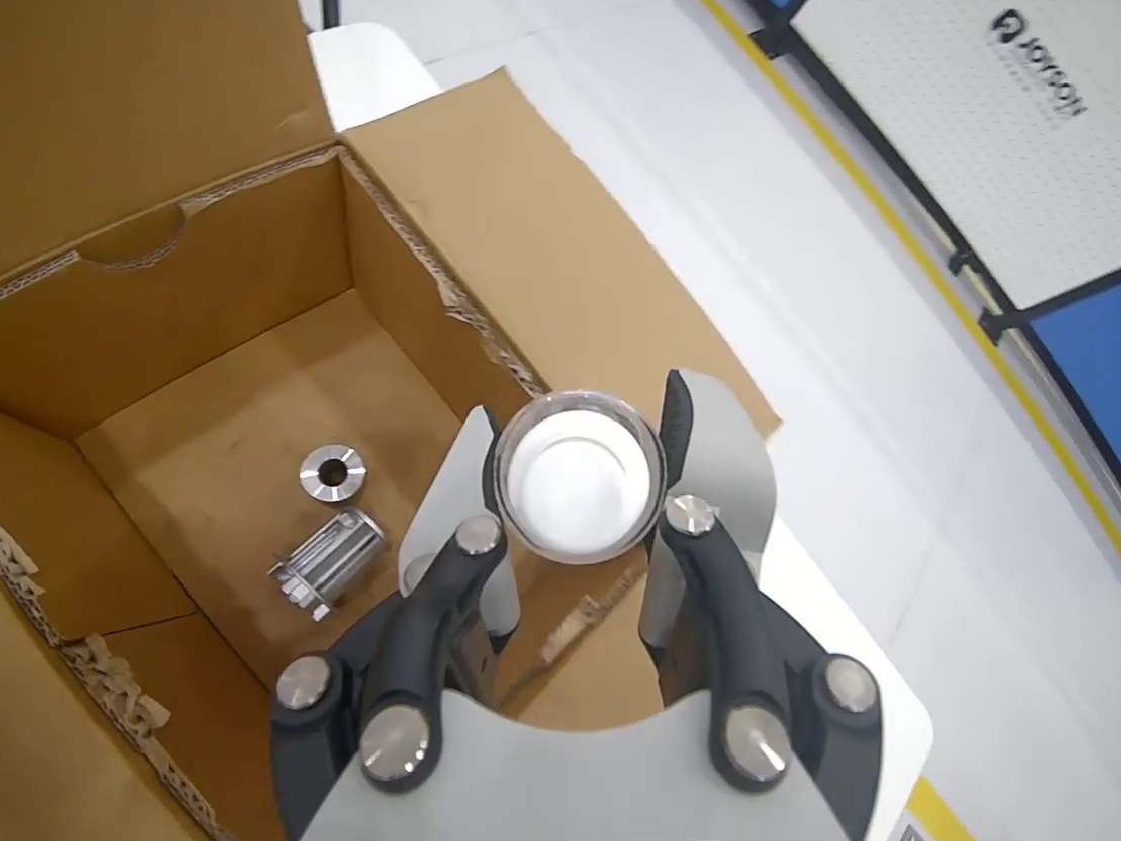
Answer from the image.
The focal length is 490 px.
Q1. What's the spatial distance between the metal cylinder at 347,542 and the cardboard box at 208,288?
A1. 7 inches

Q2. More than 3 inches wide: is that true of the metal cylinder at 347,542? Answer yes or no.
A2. no

